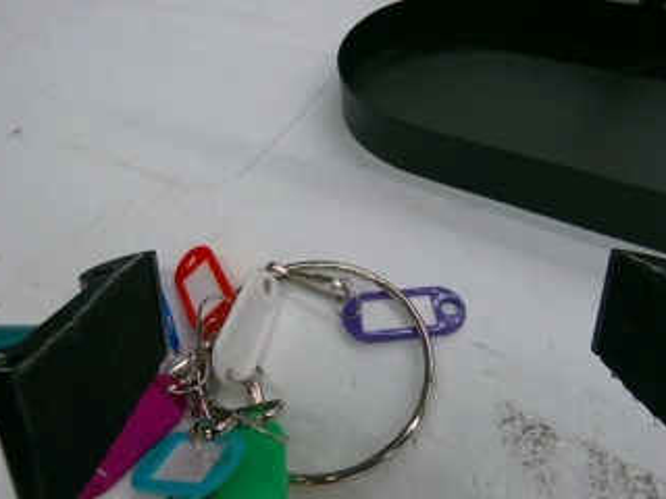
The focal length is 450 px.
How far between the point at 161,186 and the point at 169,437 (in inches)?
5.49

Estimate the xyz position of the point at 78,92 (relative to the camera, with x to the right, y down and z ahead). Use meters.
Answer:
(-0.178, -0.110, 0.313)

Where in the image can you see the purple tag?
(402, 312)

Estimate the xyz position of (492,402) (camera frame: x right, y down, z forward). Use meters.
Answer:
(0.055, 0.053, 0.156)

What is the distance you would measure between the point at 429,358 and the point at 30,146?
0.886ft

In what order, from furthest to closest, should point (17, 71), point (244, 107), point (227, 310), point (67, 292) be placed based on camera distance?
point (17, 71)
point (244, 107)
point (67, 292)
point (227, 310)

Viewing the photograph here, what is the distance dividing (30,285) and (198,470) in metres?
0.134

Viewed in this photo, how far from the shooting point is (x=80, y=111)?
0.297 metres

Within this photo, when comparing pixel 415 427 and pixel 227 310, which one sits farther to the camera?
pixel 227 310

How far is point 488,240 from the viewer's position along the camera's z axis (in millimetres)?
201

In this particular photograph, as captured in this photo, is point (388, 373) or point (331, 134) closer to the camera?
point (388, 373)

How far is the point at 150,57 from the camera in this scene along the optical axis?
0.335m

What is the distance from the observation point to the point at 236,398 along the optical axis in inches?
6.44

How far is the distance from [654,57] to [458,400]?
24.7 centimetres

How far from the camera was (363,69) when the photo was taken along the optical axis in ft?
0.950

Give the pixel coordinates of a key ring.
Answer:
(390, 383)

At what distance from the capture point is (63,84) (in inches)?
12.69

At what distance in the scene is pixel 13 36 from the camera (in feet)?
1.268

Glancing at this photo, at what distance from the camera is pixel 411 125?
210 mm
